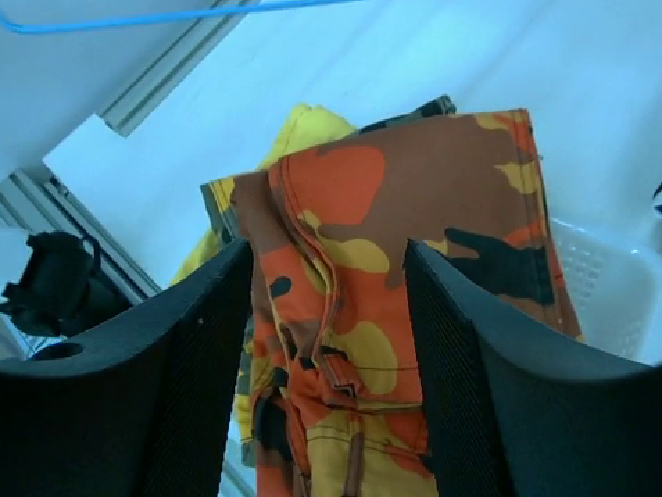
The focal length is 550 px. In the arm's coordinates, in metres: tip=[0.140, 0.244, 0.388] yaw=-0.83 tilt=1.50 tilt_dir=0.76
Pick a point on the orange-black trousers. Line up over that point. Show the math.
Orange-black trousers: at (369, 213)
Where the gripper would land: (460, 454)
Gap right in the image ~ -0.031 m
Gap up in the image ~ 0.139 m
Image right, in the arm's axes = (cos(yaw), sin(yaw)) = (cos(-0.83), sin(-0.83)) = (0.675, -0.738)
Image up, in the arm's axes = (-sin(yaw), cos(yaw)) = (0.738, 0.675)
Move = gap right * image right + gap up * image up = -0.031 * (0.675, -0.738) + 0.139 * (0.738, 0.675) = (0.082, 0.117) m
Goal = tip + move = (0.140, 0.244) + (0.082, 0.117) = (0.222, 0.361) m
Distance to move = sqrt(0.082**2 + 0.117**2) = 0.143 m
Already lined up (within 0.02 m)? 0.143 >= 0.02, so no
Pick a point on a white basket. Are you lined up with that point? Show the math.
White basket: at (611, 276)
Where the gripper would land: (460, 454)
Gap right in the image ~ 0.137 m
Gap up in the image ~ 0.108 m
Image right, in the arm's axes = (cos(yaw), sin(yaw)) = (cos(-0.83), sin(-0.83)) = (0.675, -0.738)
Image up, in the arm's axes = (-sin(yaw), cos(yaw)) = (0.738, 0.675)
Move = gap right * image right + gap up * image up = 0.137 * (0.675, -0.738) + 0.108 * (0.738, 0.675) = (0.172, -0.028) m
Goal = tip + move = (0.140, 0.244) + (0.172, -0.028) = (0.312, 0.216) m
Distance to move = sqrt(0.172**2 + (-0.028)**2) = 0.174 m
Lined up (within 0.02 m)? 0.174 >= 0.02, so no
